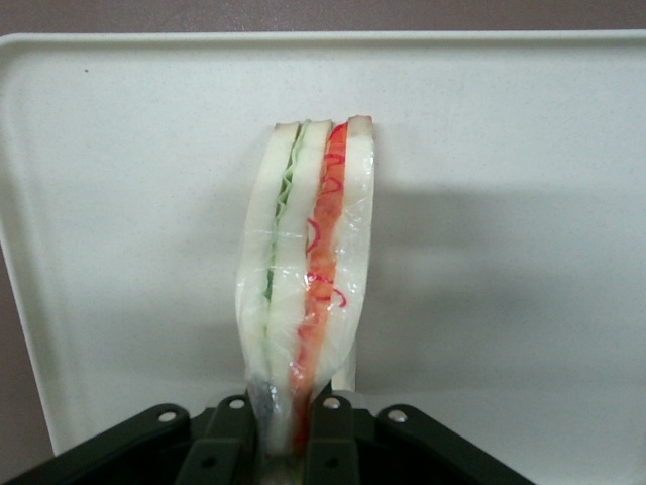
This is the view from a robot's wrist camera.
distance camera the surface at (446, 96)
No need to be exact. 19 centimeters
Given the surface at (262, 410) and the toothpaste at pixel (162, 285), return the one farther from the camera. I can't see the toothpaste here.
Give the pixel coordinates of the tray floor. (506, 253)
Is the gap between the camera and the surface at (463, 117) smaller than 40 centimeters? yes
